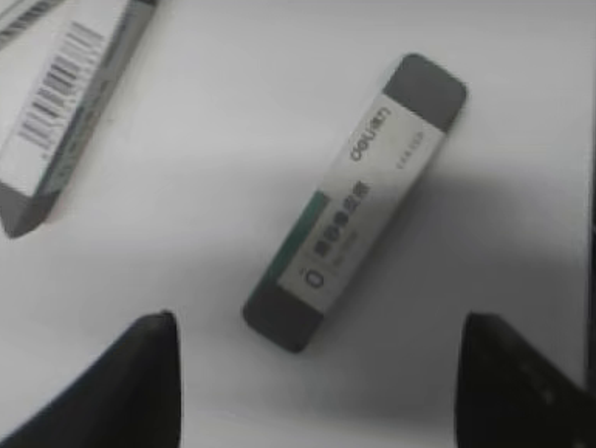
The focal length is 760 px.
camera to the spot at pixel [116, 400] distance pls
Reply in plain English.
It's 9.2 centimetres away.
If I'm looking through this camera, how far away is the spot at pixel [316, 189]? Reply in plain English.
15.3 centimetres from the camera.
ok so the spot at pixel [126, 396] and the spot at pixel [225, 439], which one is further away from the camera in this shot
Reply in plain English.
The spot at pixel [225, 439] is the farther one.
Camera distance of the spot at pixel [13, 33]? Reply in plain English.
It's roughly 15.8 centimetres from the lens.
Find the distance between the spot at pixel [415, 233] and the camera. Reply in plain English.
16.1 centimetres or so.
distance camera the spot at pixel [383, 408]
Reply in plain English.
Maybe 16.8 centimetres.
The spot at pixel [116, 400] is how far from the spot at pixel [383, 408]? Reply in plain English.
Roughly 8.8 centimetres.
